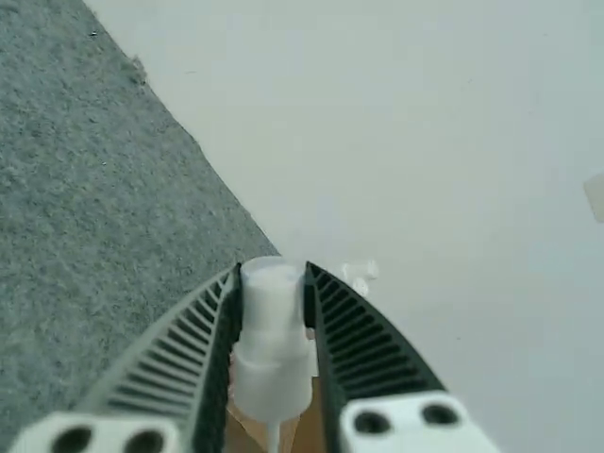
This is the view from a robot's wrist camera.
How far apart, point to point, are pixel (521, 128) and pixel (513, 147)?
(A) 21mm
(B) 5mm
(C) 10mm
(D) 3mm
A

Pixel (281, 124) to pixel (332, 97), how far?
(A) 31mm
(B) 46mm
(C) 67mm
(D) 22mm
C

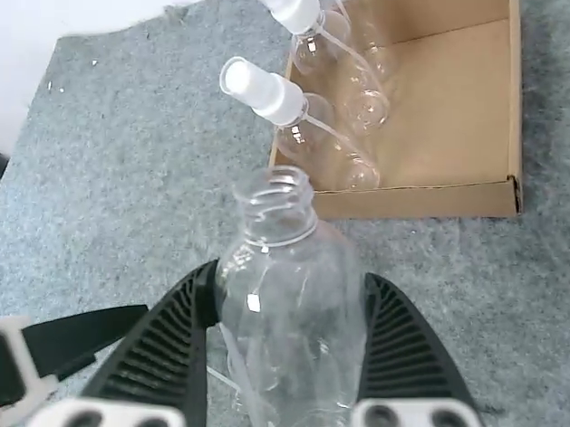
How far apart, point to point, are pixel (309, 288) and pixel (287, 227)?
19mm

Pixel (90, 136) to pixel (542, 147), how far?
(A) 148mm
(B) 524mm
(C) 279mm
B

